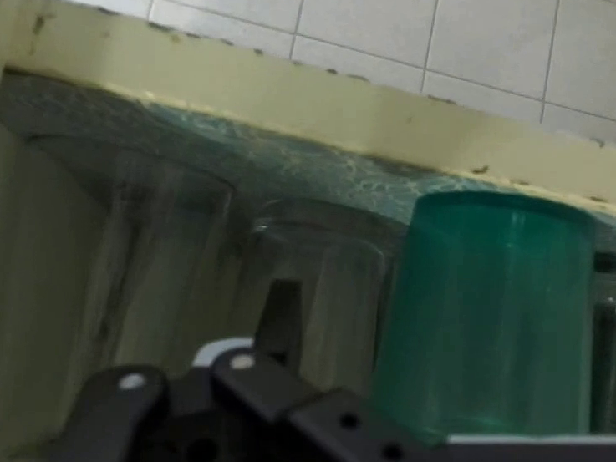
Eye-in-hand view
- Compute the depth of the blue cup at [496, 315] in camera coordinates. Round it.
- About 19 cm.
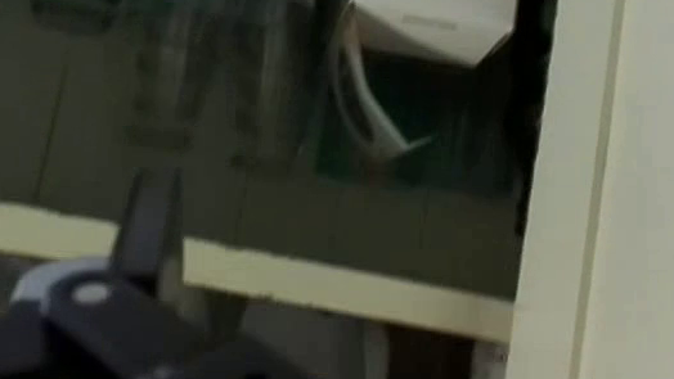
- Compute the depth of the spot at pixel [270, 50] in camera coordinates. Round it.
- About 74 cm.
